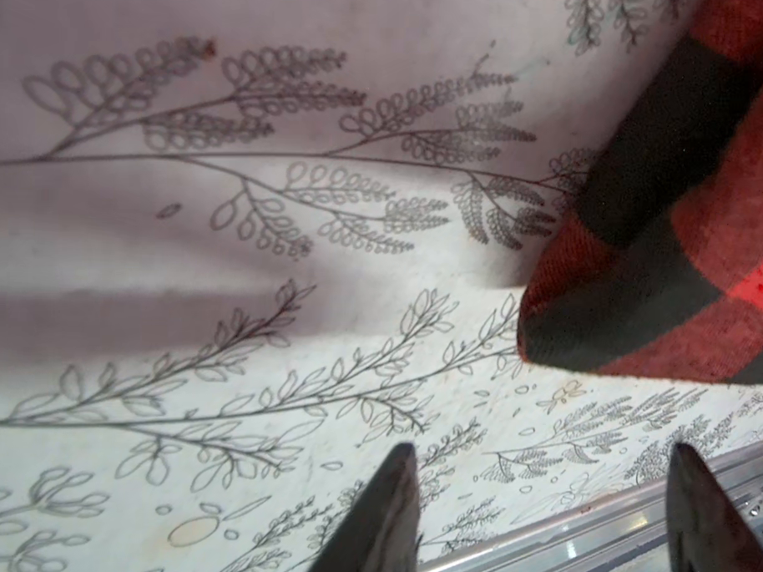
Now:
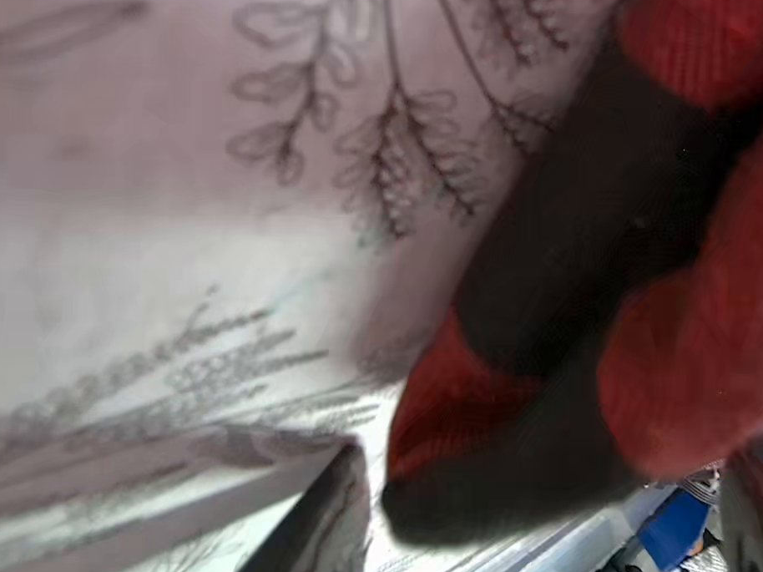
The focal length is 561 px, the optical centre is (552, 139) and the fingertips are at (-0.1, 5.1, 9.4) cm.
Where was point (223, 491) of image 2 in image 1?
[455, 250]
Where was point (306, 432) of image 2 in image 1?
[510, 220]
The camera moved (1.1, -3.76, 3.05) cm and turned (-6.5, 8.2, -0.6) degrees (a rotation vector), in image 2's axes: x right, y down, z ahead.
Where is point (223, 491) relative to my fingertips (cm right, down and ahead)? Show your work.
Match in image 1: (455, 250)
Lens distortion: small
Without the rotation = (455, 250) rotated by (6.5, -8.2, 0.6) degrees = (371, 186)
Parallax in y = 186 - 491 = -305 px
Pixels from centre = 186 - 139 = 47 px
Depth = (focal length * move down - pixels from centre * move ahead) / parallax = (561 * (-3.76) - 47 * 3.05) / (-305) = (-2109.36 - 143.35) / (-305) = -2252.71 / (-305) = 7.4 cm
Right of the camera ~ -4.3 cm
Down from the camera ~ 4.3 cm
From the fingertips = (right, down, depth) - fingertips = (-4.3, 4.3, 7.4) - (-0.1, 5.1, 9.4) = (-4.2, -0.8, -2.0) cm
Would the fingertips close on that exact spot? maybe
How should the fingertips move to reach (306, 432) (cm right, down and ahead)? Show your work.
Match in image 1: (510, 220)
Lens distortion: small
Without the rotation = (510, 220) rotated by (6.5, -8.2, 0.6) degrees = (428, 156)
Parallax in y = 156 - 432 = -276 px
Pixels from centre = 156 - 139 = 17 px
Depth = (focal length * move down - pixels from centre * move ahead) / parallax = (561 * (-3.76) - 17 * 3.05) / (-276) = (-2109.36 - 51.85) / (-276) = -2161.21 / (-276) = 7.8 cm
Right of the camera ~ -3.4 cm
Down from the camera ~ 3.8 cm
From the fingertips = (right, down, depth) - fingertips = (-3.4, 3.8, 7.8) - (-0.1, 5.1, 9.4) = (-3.3, -1.3, -1.6) cm
Would the fingertips close on that exact spot? no
